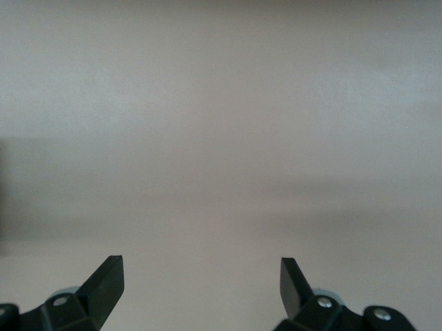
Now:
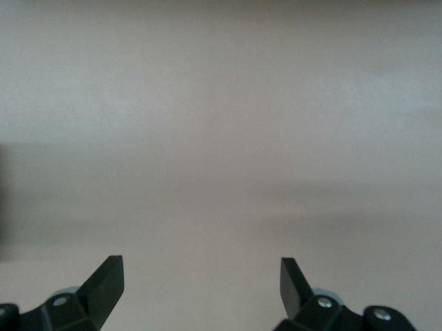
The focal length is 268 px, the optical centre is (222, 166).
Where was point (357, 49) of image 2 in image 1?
[357, 43]
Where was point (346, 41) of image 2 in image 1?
[346, 34]
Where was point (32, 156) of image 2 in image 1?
[29, 152]
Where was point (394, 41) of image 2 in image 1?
[395, 34]
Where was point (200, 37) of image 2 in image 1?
[199, 31]
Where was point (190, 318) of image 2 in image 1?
[189, 315]
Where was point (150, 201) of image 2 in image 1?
[148, 197]
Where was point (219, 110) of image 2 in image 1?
[218, 105]
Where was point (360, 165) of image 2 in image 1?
[360, 160]
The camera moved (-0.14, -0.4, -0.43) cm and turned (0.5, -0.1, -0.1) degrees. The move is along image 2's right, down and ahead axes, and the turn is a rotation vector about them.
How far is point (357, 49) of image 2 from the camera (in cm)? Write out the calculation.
Same point in image 1: (357, 43)
Lens distortion: small
With the camera's turn undone = (357, 43) rotated by (-0.5, 0.1, 0.1) degrees = (357, 46)
Shift in y = 46 − 49 = -3 px, too small to triangulate
Depth by eye ≈ 52.9 cm
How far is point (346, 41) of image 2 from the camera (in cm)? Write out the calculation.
Same point in image 1: (346, 34)
Lens distortion: small
With the camera's turn undone = (346, 34) rotated by (-0.5, 0.1, 0.1) degrees = (346, 37)
Shift in y = 37 − 41 = -4 px, too small to triangulate
Depth by eye ≈ 52.6 cm
